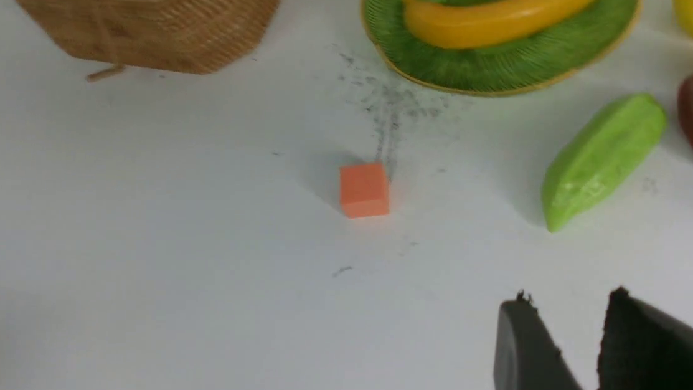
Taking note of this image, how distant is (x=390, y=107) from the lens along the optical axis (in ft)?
1.734

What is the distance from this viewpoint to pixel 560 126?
48.0 centimetres

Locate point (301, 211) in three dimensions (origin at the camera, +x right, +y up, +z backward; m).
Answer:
(-0.041, -0.015, -0.504)

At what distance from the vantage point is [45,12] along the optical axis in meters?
0.571

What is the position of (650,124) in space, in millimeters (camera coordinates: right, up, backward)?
(225, 52, -422)

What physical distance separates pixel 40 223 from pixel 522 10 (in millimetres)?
499

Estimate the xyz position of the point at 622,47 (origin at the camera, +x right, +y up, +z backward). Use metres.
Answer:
(0.241, 0.129, -0.498)

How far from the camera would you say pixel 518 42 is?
0.512 metres

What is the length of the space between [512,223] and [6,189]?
517 mm

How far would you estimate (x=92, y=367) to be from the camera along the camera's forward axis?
492 mm

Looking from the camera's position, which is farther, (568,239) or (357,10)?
(357,10)

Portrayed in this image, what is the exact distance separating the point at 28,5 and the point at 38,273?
0.884 feet

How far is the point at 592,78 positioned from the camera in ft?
1.613

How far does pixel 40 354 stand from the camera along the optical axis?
511mm

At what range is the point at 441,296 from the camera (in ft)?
1.455

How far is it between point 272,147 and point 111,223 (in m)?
0.174

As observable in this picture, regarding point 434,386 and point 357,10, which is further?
point 357,10

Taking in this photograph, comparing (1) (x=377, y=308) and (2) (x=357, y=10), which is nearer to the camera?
(1) (x=377, y=308)

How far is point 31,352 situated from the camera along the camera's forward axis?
514 mm

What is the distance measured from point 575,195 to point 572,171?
0.058ft

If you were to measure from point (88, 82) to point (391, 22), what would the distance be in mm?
347
